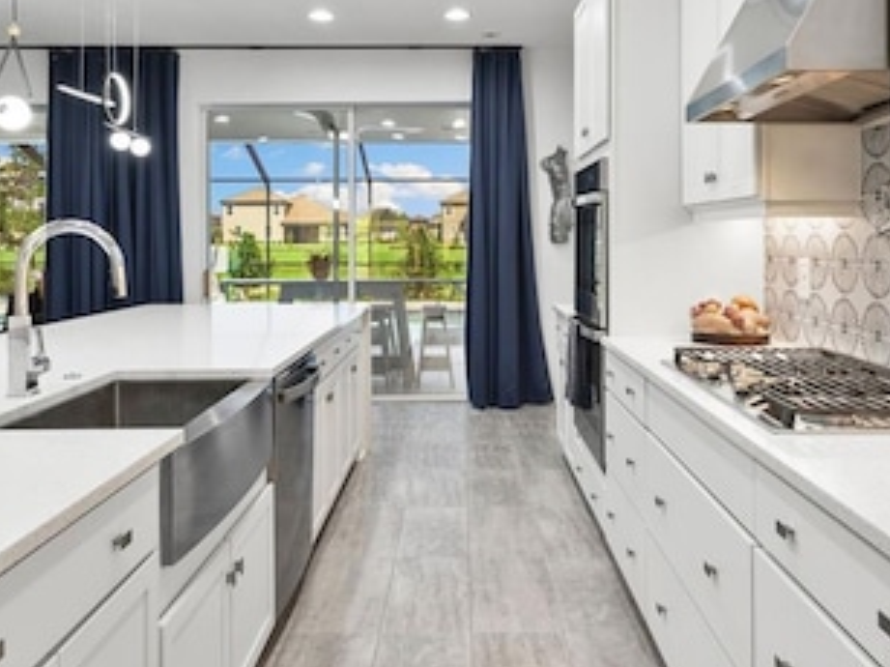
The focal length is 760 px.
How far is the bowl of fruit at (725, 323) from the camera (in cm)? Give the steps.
Opposite edges: (690, 320), (770, 320)
Real size ≈ 29.0 cm
Size in pixels = 770 − 690 = 80 px
Depth = focal length × real size ÷ size in pixels = 760 × 29.0 ÷ 80 = 275.5 cm
